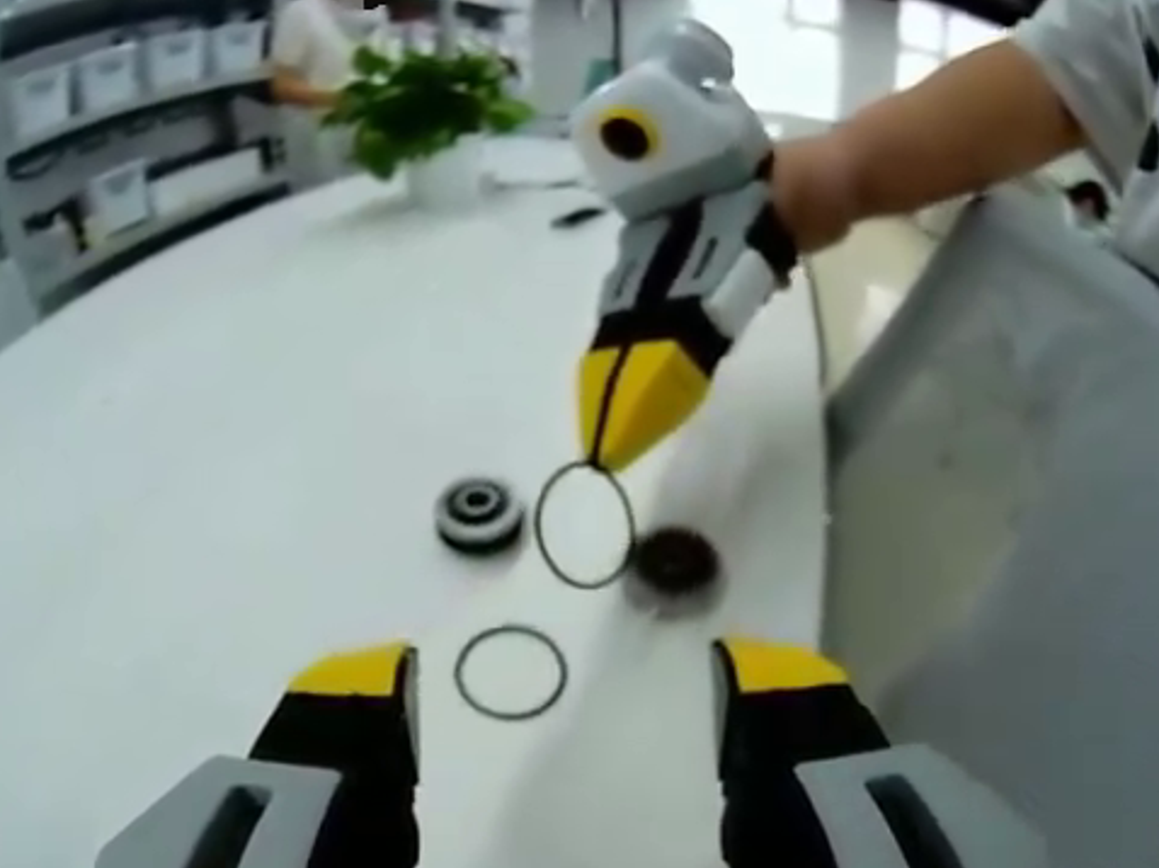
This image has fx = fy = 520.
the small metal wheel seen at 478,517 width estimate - 41 mm
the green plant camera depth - 700 mm
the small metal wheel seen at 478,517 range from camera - 233 mm
